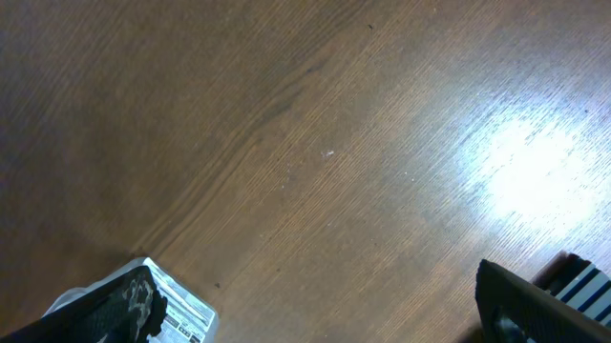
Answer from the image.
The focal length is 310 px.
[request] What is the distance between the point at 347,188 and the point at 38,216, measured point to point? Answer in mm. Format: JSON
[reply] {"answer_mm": 322}
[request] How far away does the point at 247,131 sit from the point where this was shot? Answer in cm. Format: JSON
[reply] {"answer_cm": 30.4}
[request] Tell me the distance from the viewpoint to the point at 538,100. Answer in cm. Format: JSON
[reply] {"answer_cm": 29.6}
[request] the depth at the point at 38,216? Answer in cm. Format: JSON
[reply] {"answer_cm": 32.0}
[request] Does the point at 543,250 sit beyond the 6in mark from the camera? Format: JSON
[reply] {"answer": true}
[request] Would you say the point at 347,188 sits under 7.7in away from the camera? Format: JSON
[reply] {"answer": false}
